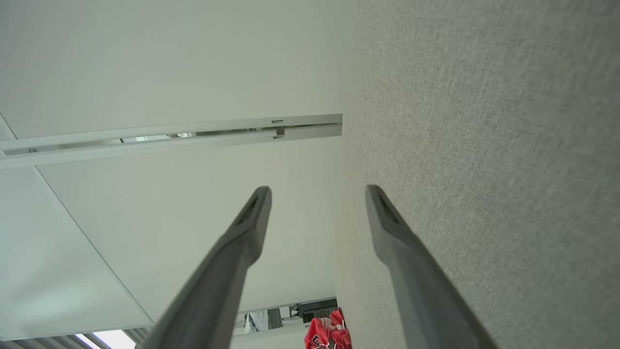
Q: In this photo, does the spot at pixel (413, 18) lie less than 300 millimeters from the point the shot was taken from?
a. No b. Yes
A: b
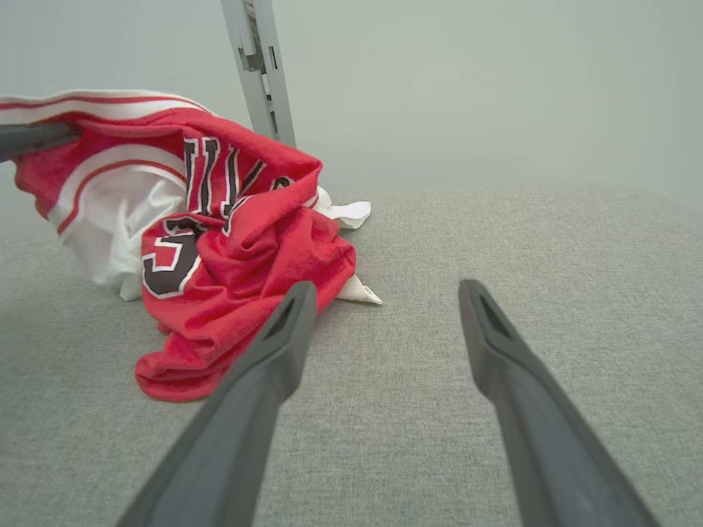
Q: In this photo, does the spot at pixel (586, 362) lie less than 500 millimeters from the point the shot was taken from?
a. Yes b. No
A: a
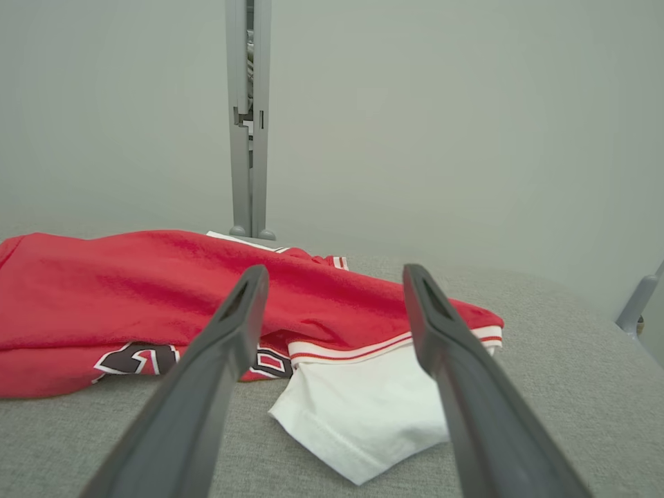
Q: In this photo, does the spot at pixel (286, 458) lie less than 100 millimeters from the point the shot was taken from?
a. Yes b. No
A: b
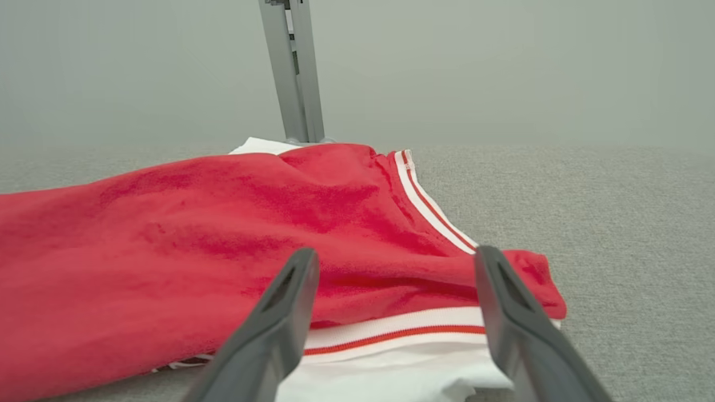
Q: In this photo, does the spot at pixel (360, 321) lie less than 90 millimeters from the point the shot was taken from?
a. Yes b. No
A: b
